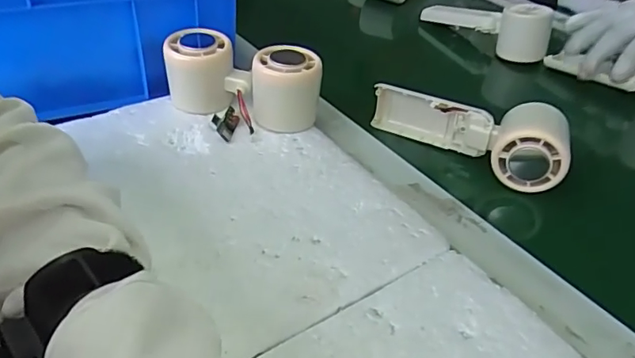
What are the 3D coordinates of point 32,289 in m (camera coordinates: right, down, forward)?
(-0.122, 0.047, 0.220)

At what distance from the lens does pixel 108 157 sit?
0.39 m

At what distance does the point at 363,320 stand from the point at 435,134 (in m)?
0.21

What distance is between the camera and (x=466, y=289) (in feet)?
1.01

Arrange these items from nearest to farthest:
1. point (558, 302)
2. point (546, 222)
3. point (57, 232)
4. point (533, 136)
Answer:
point (57, 232) < point (558, 302) < point (533, 136) < point (546, 222)

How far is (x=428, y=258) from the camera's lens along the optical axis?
1.073 ft

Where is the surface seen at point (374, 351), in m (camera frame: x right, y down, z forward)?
(0.030, 0.093, 0.276)

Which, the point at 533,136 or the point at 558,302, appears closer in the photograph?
the point at 558,302

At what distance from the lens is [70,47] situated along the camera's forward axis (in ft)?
1.44

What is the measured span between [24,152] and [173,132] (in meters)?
0.15

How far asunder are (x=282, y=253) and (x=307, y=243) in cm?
1.9

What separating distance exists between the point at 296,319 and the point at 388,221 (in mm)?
99

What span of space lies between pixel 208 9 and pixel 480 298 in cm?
32.4

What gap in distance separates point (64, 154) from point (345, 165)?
0.644ft

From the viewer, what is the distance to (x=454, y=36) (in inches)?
25.80

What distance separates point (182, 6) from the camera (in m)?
0.43

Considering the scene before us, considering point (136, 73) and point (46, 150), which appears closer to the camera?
point (46, 150)

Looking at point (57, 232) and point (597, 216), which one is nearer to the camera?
point (57, 232)

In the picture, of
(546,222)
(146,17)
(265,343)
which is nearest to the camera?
(265,343)

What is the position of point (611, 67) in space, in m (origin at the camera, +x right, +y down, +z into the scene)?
(0.300, -0.113, 0.523)

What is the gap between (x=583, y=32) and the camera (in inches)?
21.48

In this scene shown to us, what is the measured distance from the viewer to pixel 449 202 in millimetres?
388

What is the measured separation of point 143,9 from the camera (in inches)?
16.41
